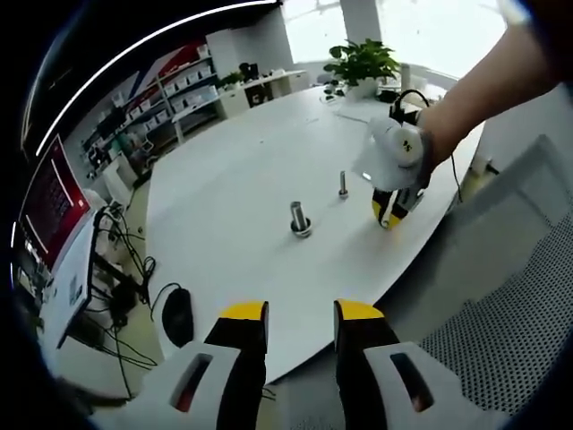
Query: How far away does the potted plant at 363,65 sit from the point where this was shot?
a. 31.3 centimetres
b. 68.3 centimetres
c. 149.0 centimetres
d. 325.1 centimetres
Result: b
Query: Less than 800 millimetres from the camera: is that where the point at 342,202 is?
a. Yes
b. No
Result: a
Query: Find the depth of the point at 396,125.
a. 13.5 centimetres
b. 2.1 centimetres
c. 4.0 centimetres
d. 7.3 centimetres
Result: a
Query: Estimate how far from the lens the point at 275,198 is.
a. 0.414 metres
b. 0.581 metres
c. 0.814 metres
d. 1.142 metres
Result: a
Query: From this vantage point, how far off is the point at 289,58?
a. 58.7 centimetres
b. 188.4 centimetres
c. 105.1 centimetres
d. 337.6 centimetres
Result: d
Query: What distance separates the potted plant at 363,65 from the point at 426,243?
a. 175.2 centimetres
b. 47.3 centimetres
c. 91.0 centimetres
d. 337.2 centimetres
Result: c
